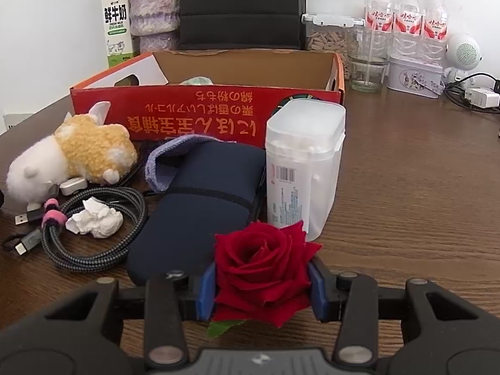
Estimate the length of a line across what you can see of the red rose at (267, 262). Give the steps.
Actual size ~ 4.1 cm
Edge pixels: (266, 322), (268, 224)
Size in the image = sqrt((268 - 266)**2 + (322 - 224)**2) = 98 px
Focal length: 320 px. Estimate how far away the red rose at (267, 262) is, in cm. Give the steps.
Depth = focal length * actual size / size in the image = 320 * 4.1 / 98 = 13.4 cm
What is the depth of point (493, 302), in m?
0.167
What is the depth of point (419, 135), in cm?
38.6
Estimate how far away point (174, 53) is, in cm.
51.9
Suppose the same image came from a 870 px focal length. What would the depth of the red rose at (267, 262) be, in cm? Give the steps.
Depth = focal length * actual size / size in the image = 870 * 4.1 / 98 = 36.4 cm
